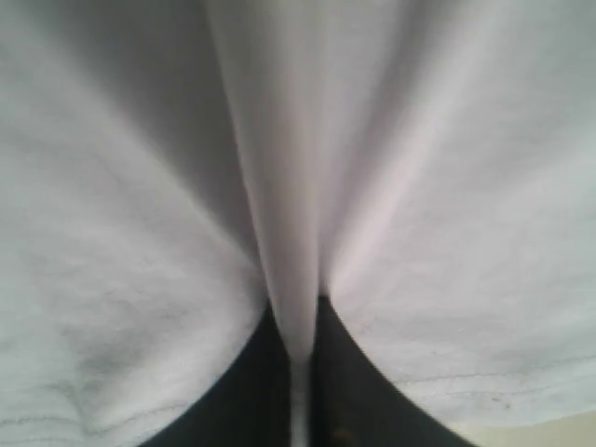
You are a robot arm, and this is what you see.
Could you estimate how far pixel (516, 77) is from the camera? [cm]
10.2
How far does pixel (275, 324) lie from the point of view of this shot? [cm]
10.0
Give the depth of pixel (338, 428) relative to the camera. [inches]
2.5
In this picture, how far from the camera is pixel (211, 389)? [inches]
3.0
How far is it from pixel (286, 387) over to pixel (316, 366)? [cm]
1.2
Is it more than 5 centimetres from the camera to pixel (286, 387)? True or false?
True.
